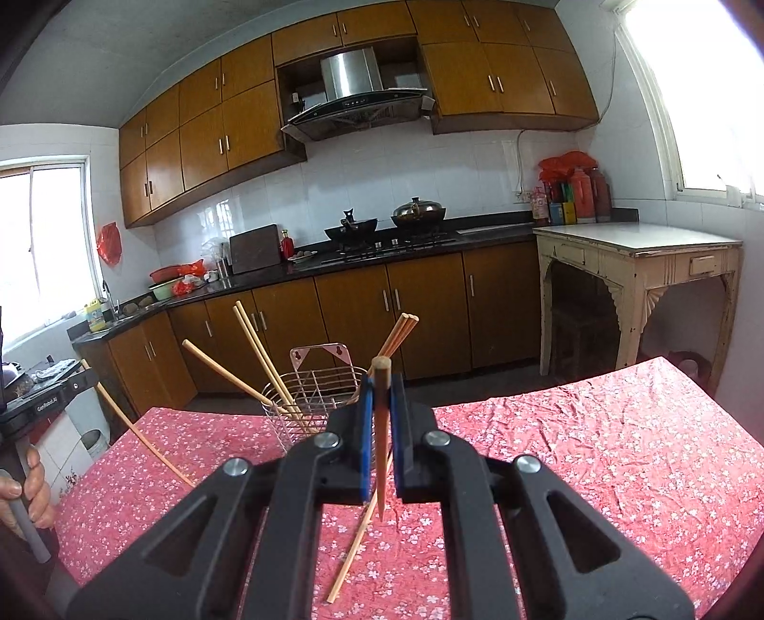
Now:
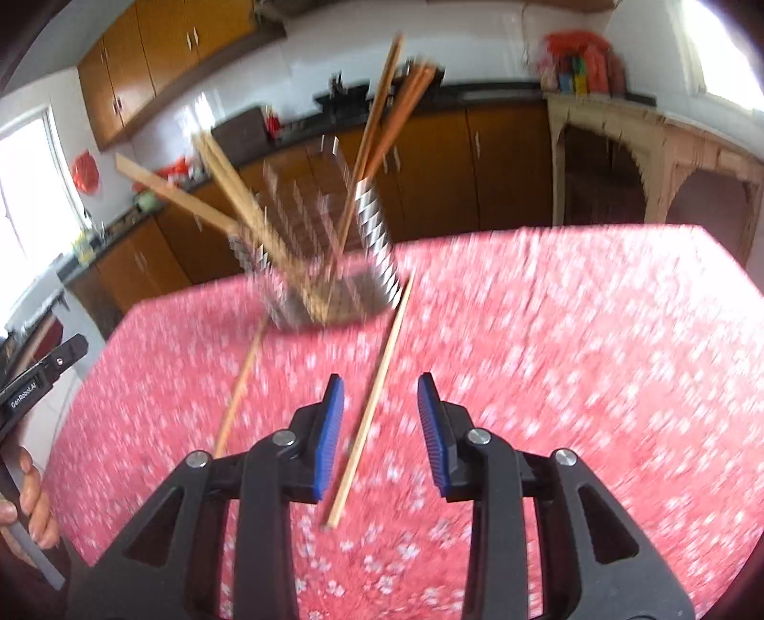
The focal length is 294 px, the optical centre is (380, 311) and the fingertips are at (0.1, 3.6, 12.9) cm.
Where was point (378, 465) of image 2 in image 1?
[363, 567]
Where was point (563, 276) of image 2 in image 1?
[517, 436]
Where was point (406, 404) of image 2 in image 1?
[384, 533]
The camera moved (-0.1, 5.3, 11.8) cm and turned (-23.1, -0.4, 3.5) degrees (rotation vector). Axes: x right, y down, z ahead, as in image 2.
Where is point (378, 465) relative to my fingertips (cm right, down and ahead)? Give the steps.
Match in image 1: (363, 567)
Lens distortion: too large to triangulate
Estimated depth ≈ 18.5 cm
Right of the camera ≈ -0.2 cm
Down from the camera ≈ 10.8 cm
Offset = (right, down, depth) − fingertips = (-0.2, 10.8, 18.5) − (0.1, 3.6, 12.9) = (-0.3, 7.2, 5.6) cm
Between the fingers? no
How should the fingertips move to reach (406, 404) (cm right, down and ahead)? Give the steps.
Match in image 1: (384, 533)
Lens distortion: too large to triangulate
Estimated depth ≈ 21.8 cm
Right of the camera ≈ 2.0 cm
Down from the camera ≈ 7.2 cm
Offset = (right, down, depth) − fingertips = (2.0, 7.2, 21.8) − (0.1, 3.6, 12.9) = (1.9, 3.6, 8.9) cm
Between the fingers? no
